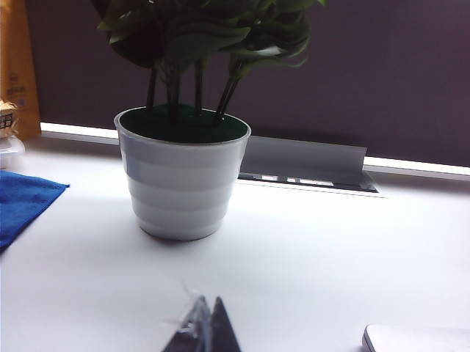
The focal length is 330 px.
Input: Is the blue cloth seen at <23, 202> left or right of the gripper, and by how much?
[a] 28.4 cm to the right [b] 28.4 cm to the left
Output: [b]
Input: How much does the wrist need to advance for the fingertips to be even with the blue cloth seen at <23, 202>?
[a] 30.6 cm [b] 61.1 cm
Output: [a]
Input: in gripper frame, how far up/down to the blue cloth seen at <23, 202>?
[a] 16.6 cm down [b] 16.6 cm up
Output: [a]
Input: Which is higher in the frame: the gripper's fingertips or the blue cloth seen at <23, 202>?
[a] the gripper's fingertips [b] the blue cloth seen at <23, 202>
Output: [b]
